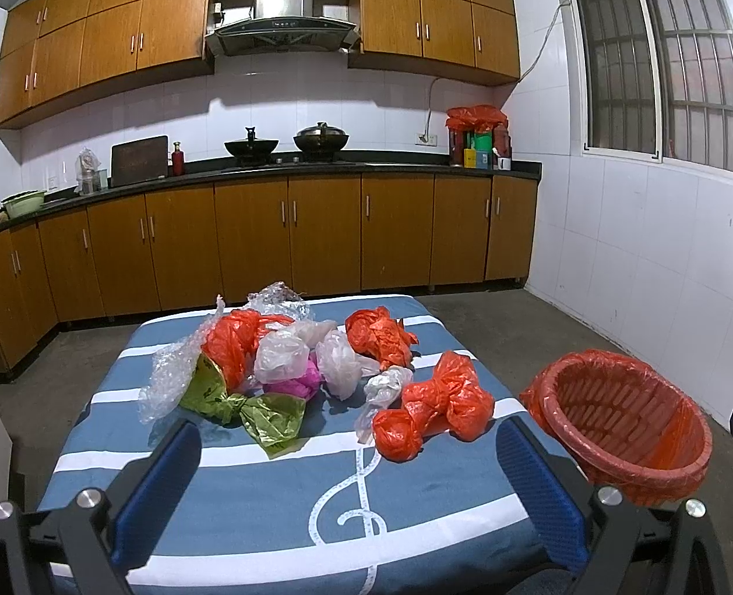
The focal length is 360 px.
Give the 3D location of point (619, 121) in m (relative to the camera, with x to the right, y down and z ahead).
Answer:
(1.458, -1.042, 1.496)

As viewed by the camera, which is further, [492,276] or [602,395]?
[492,276]

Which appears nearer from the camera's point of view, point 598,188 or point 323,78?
point 598,188

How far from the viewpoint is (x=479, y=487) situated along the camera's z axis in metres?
0.277

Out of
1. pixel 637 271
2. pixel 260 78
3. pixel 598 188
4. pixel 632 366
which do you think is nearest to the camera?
pixel 632 366

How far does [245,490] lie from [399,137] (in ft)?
7.877

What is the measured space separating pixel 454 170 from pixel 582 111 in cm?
91.3

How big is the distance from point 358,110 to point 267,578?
2.441m

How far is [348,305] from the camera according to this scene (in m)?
0.681

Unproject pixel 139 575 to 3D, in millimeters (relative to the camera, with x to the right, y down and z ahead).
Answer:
(-170, 206, 165)

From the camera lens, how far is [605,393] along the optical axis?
1.579 ft

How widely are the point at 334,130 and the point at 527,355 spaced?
4.993ft

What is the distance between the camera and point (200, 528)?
22.3 centimetres

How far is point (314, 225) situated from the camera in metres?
1.807

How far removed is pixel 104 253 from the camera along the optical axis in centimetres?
153.6

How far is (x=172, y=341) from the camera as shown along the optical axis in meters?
0.532

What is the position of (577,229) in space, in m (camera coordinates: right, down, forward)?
(1.203, -0.409, 1.769)

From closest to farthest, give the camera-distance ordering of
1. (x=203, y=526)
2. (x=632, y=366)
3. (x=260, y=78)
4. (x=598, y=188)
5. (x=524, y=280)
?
(x=203, y=526), (x=632, y=366), (x=598, y=188), (x=260, y=78), (x=524, y=280)

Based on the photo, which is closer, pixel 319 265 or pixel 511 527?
pixel 511 527

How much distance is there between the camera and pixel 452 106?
227.9 centimetres

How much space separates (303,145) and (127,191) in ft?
3.262

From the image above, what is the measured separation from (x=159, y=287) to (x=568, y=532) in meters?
1.998

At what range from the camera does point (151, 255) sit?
162.4 cm
